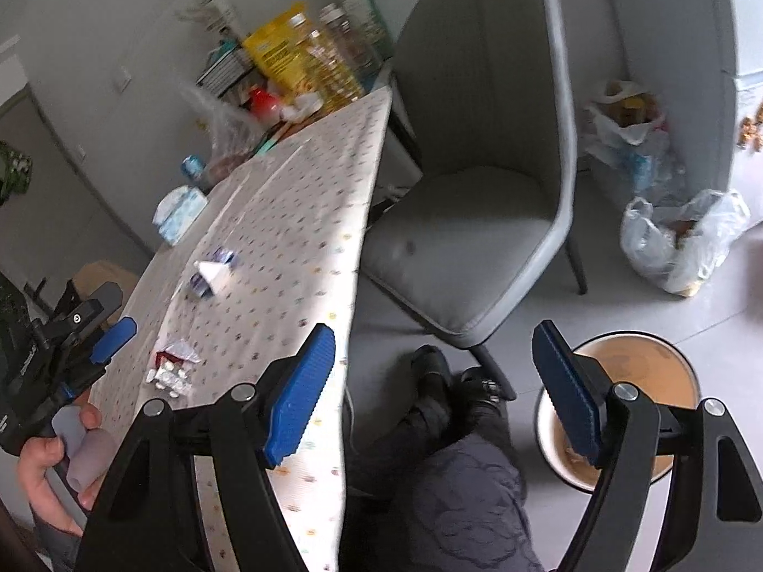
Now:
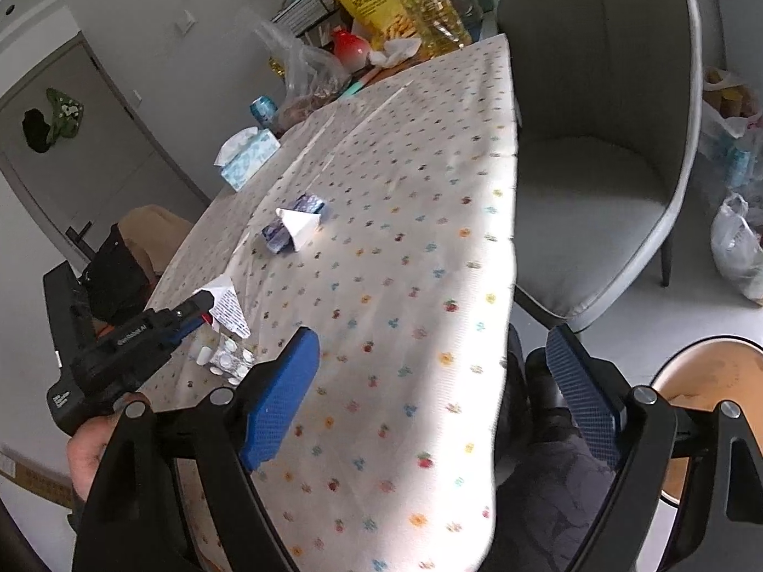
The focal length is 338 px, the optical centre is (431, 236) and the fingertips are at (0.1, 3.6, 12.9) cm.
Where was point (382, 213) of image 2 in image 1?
[271, 259]
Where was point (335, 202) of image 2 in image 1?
[242, 253]
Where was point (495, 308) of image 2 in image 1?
[336, 323]
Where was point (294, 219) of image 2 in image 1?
[209, 269]
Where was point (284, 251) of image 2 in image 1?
[206, 294]
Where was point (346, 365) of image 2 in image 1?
[242, 371]
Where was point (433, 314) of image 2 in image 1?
[292, 329]
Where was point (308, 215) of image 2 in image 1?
[220, 265]
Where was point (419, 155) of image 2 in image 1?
[300, 209]
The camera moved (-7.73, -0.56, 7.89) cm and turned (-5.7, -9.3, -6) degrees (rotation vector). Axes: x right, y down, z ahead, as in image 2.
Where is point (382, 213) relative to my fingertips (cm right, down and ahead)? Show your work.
In image 1: (271, 259)
Lens distortion: too large to triangulate
Estimated depth ≈ 28.8 cm
Right of the camera = (x - centre x) · depth / focal length = (382 - 431) · 28.8 / 338 = -4.2 cm
Down from the camera = (y - centre y) · depth / focal length = (213 - 236) · 28.8 / 338 = -2.0 cm
Offset = (right, down, depth) - fingertips = (-4.2, -2.0, 28.8) - (0.1, 3.6, 12.9) = (-4.3, -5.6, 15.9) cm
Would the fingertips close on that exact spot? no
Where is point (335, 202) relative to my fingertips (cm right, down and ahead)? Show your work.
In image 1: (242, 253)
Lens distortion: too large to triangulate
Estimated depth ≈ 34.2 cm
Right of the camera ≈ -10.0 cm
Down from the camera ≈ -3.5 cm
Offset = (right, down, depth) - fingertips = (-10.0, -3.5, 34.2) - (0.1, 3.6, 12.9) = (-10.1, -7.1, 21.3) cm
Would the fingertips close on that exact spot? no
